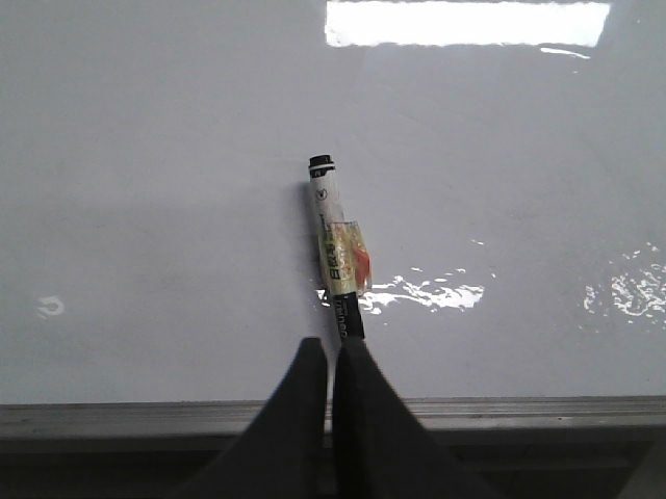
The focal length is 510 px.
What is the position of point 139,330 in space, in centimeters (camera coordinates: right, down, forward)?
(-11.2, 5.8, 29.7)

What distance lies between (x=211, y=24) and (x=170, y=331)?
0.185 m

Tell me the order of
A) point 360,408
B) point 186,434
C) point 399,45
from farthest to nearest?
1. point 399,45
2. point 186,434
3. point 360,408

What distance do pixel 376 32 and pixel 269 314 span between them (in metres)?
0.186

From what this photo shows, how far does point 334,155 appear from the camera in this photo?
0.314 m

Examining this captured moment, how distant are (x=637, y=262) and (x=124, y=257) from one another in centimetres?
31.7

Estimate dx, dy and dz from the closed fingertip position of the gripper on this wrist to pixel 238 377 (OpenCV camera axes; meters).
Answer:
(-0.055, 0.054, 0.185)

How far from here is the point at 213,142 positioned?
30.8 centimetres

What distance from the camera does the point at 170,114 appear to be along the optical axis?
30.7 centimetres

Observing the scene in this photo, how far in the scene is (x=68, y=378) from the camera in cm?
29.2

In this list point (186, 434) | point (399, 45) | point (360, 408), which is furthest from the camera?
point (399, 45)

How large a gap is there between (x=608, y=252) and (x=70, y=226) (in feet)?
1.077

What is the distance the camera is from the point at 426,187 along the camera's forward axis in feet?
1.047

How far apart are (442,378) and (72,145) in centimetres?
25.9

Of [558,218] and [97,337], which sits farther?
[558,218]

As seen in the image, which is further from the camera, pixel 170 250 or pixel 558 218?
pixel 558 218

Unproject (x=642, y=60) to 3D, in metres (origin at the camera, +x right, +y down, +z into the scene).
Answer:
(0.201, -0.110, 0.338)

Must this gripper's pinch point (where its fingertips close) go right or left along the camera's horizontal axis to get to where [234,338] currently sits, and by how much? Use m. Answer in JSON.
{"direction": "left", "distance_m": 0.058}

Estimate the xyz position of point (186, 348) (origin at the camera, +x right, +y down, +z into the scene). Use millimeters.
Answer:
(-85, 70, 299)

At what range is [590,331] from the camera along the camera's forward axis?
32.5 cm

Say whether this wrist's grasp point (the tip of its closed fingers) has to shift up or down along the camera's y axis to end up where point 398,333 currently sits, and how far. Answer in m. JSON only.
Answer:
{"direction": "down", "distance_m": 0.031}

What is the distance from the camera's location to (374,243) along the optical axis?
0.314 m

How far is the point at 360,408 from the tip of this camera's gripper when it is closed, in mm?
34

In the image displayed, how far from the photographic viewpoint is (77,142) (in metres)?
0.301

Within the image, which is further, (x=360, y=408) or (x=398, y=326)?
(x=398, y=326)

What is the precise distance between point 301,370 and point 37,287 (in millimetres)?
256

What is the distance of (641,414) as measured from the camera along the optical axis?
32.2 centimetres
